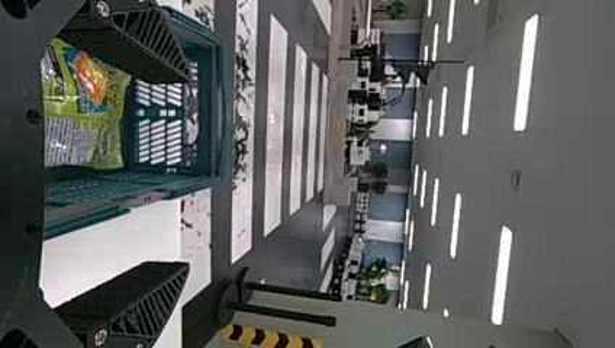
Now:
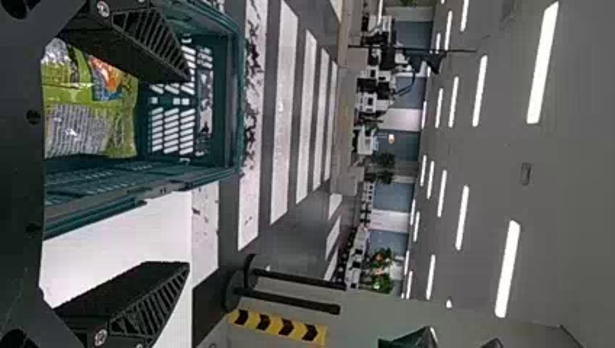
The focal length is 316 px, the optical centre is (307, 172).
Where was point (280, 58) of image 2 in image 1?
[271, 72]
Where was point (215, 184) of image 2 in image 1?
[207, 198]
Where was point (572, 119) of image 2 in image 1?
[557, 126]
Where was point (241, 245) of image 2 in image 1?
[234, 258]
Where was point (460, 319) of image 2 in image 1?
[457, 328]
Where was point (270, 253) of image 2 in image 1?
[264, 265]
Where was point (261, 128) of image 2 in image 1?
[253, 140]
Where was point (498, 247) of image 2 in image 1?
[492, 253]
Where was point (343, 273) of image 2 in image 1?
[338, 284]
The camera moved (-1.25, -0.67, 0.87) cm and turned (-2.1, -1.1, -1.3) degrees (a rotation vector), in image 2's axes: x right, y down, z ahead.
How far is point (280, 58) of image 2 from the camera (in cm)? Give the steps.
Match in image 1: (271, 72)
Lens distortion: small
With the camera's turn undone = (271, 72) rotated by (2.1, 1.1, 1.3) degrees = (279, 59)
Disparity in x = 279 - 280 = -1 px, too small to triangulate
Depth by eye ≈ 310.8 cm
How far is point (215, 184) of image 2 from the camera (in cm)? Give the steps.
Match in image 1: (207, 198)
Lens distortion: small
With the camera's turn undone = (207, 198) rotated by (2.1, 1.1, 1.3) degrees = (213, 184)
Disparity in x = 213 - 215 = -2 px, too small to triangulate
Depth by eye ≈ 215.0 cm
